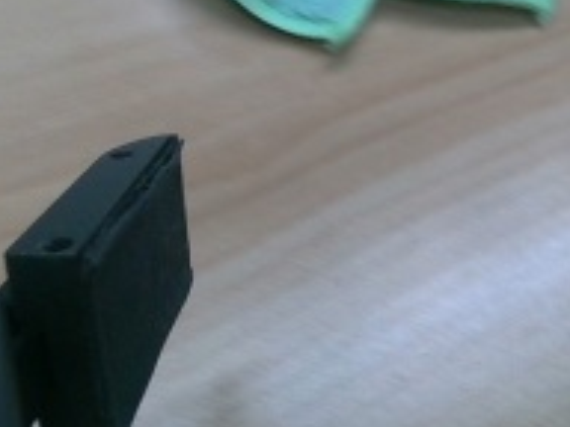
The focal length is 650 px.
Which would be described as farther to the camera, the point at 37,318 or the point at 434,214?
the point at 434,214

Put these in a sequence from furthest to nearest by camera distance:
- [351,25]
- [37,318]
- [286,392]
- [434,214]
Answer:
[351,25], [434,214], [286,392], [37,318]

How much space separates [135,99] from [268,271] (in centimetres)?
6.6

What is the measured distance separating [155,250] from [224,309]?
0.057 meters

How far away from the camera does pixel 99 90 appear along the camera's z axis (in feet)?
0.604

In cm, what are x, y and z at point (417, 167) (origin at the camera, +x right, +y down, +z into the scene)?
(3.5, -1.2, 16.7)

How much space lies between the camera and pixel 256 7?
0.628ft

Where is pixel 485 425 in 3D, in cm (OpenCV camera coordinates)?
(4.2, 4.4, 13.2)

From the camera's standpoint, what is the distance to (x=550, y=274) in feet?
0.490

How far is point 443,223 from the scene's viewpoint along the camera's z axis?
158 mm

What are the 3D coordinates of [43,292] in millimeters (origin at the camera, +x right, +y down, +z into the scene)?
(-26, 9, 75)

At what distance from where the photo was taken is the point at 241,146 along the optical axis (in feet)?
0.566

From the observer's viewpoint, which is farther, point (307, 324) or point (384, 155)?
point (384, 155)

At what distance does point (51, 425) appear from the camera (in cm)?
8.0

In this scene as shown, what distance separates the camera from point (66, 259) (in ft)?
0.238

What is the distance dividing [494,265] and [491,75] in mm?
63

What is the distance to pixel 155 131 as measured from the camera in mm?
176

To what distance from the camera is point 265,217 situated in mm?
160

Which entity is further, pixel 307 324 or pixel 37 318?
pixel 307 324

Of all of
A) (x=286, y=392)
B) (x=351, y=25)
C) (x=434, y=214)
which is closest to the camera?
(x=286, y=392)

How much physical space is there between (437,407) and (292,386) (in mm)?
31

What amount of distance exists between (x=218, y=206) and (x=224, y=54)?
0.053 meters
